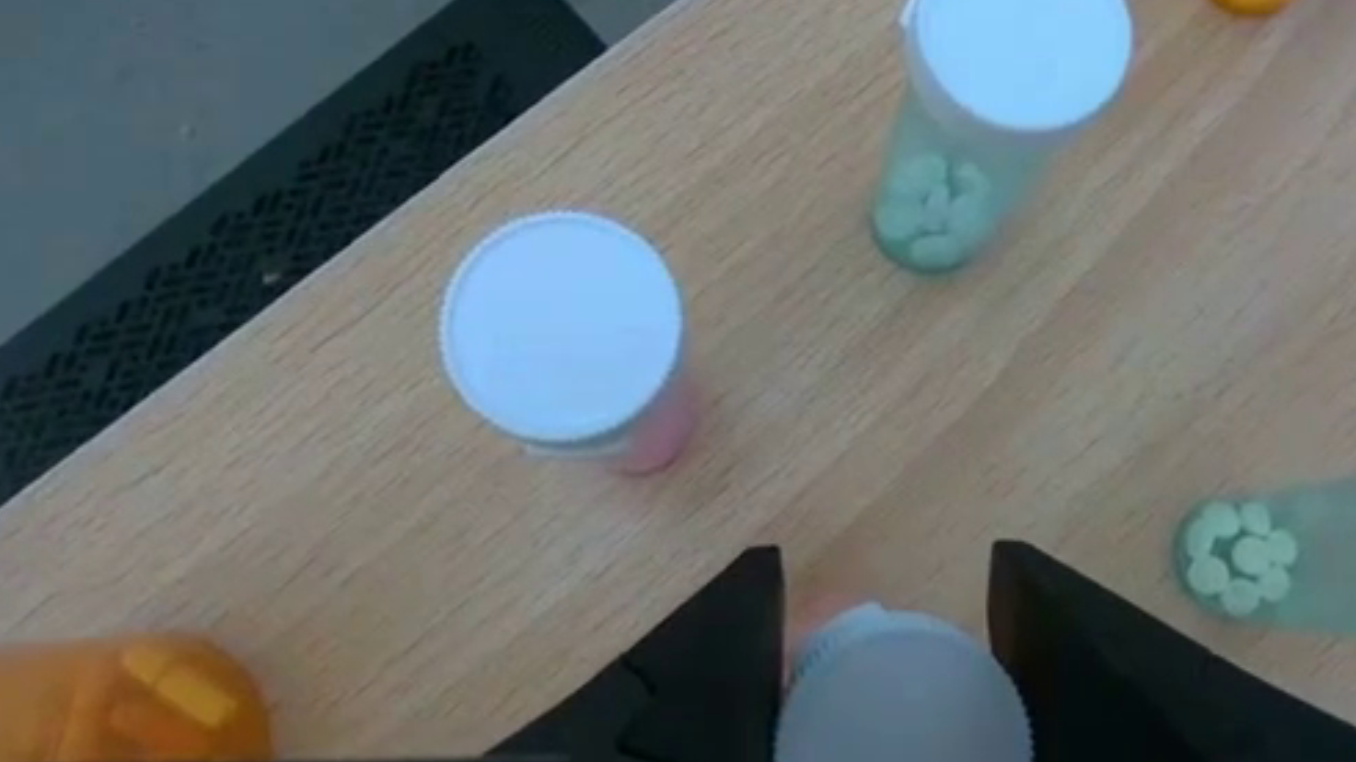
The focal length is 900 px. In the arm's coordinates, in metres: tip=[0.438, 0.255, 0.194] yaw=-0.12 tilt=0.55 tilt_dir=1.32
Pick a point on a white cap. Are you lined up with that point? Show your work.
White cap: at (562, 307)
Where the gripper would land: (884, 586)
Offset right in the picture ≈ -0.037 m
Offset up in the picture ≈ 0.029 m
Picture right, in the arm's axes = (cos(yaw), sin(yaw)) = (cos(-0.12), sin(-0.12)) = (0.993, -0.120)
Picture up, in the arm's axes = (-sin(yaw), cos(yaw)) = (0.120, 0.993)
Move = offset right × picture right + offset up × picture up = -0.037 × (0.993, -0.120) + 0.029 × (0.120, 0.993) = (-0.033, 0.033) m
New position = tip + move = (0.438, 0.255) + (-0.033, 0.033) = (0.405, 0.288) m
Length of the move = √((-0.033)² + 0.033²) = 0.047 m
Lined up (within 0.02 m)? 0.047 ≥ 0.02, so no
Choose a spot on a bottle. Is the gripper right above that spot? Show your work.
Bottle: at (1017, 12)
Where the gripper would land: (884, 586)
Offset right in the picture ≈ 0.014 m
Offset up in the picture ≈ 0.065 m
Picture right, in the arm's axes = (cos(yaw), sin(yaw)) = (cos(-0.12), sin(-0.12)) = (0.993, -0.120)
Picture up, in the arm's axes = (-sin(yaw), cos(yaw)) = (0.120, 0.993)
Move = offset right × picture right + offset up × picture up = 0.014 × (0.993, -0.120) + 0.065 × (0.120, 0.993) = (0.022, 0.063) m
New position = tip + move = (0.438, 0.255) + (0.022, 0.063) = (0.460, 0.318) m
Length of the move = √(0.022² + 0.063²) = 0.067 m
Lined up (within 0.02 m)? 0.067 ≥ 0.02, so no
